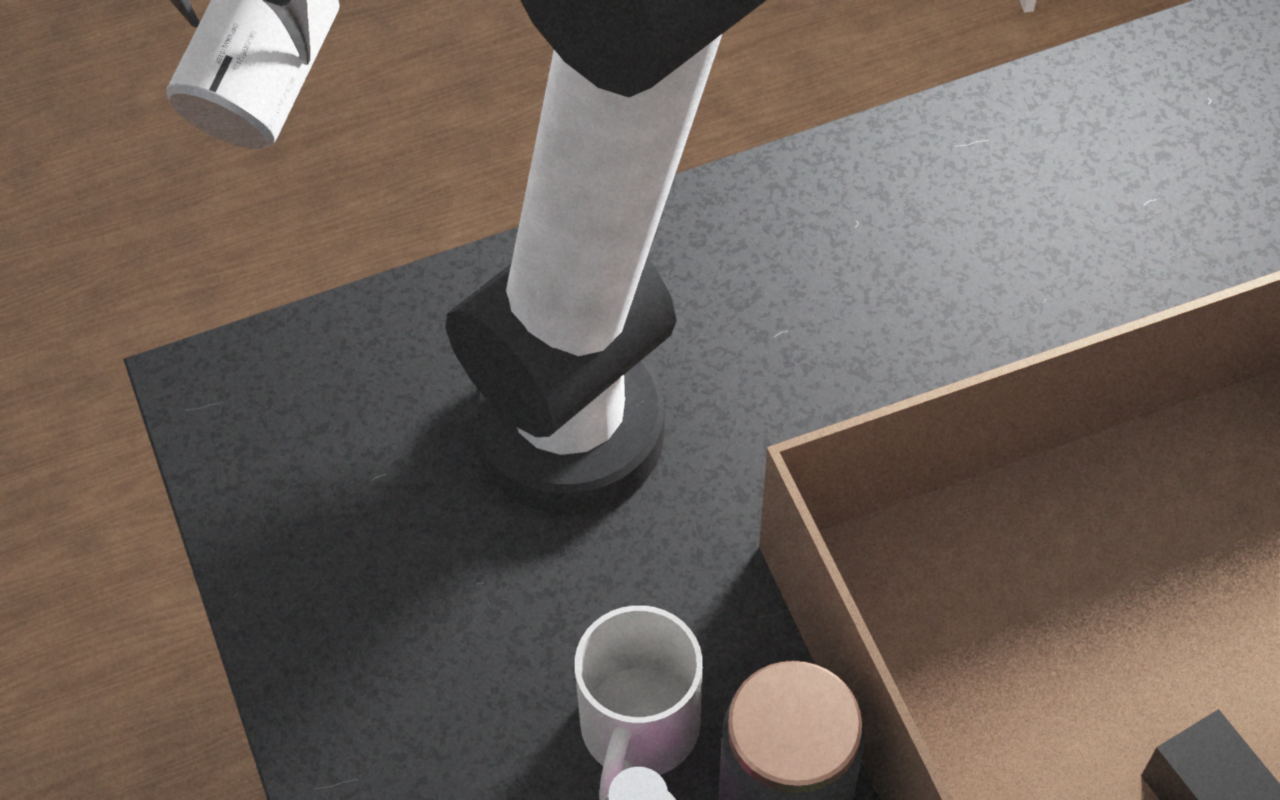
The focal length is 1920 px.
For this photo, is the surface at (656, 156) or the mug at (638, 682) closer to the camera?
the surface at (656, 156)
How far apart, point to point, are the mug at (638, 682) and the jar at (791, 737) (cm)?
~15.9 centimetres
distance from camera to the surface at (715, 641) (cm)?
~116.6 centimetres
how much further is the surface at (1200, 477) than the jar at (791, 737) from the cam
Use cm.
~20.8 centimetres
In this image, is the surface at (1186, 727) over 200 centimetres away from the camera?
no
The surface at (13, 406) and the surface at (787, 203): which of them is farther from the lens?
the surface at (13, 406)
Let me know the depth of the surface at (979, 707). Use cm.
~113.7 centimetres
